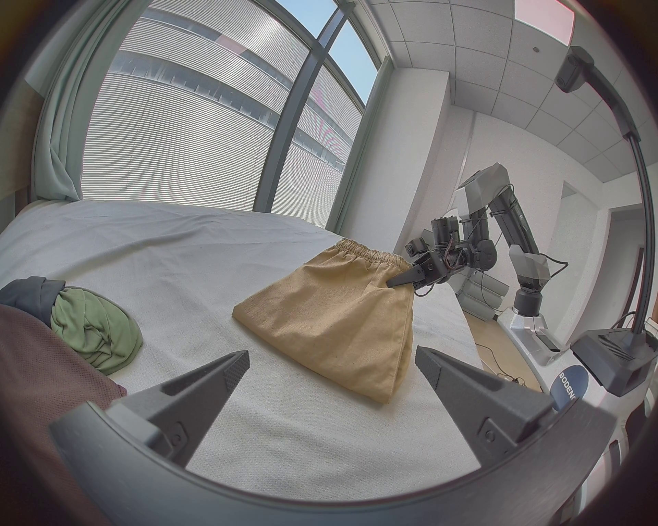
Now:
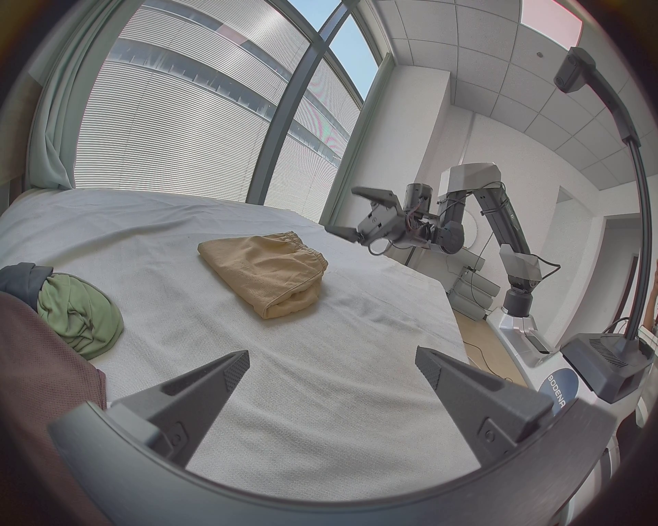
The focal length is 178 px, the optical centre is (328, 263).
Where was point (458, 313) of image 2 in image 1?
[468, 314]
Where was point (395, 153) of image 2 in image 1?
[398, 156]
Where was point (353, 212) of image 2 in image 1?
[358, 215]
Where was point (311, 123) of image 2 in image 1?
[313, 130]
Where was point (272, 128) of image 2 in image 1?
[276, 136]
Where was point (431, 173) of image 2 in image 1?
[435, 172]
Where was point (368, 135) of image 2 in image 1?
[370, 139]
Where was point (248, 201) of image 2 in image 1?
[255, 210]
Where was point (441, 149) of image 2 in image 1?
[444, 150]
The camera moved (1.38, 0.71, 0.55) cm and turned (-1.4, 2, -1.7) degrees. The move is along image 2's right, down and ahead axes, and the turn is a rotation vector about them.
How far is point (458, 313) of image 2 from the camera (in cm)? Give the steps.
Match in image 1: (468, 314)
Lens distortion: too large to triangulate
Estimated depth ≈ 204.9 cm
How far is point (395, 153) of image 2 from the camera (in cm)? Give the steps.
Match in image 1: (398, 156)
Lens distortion: too large to triangulate
Estimated depth ≈ 182.6 cm
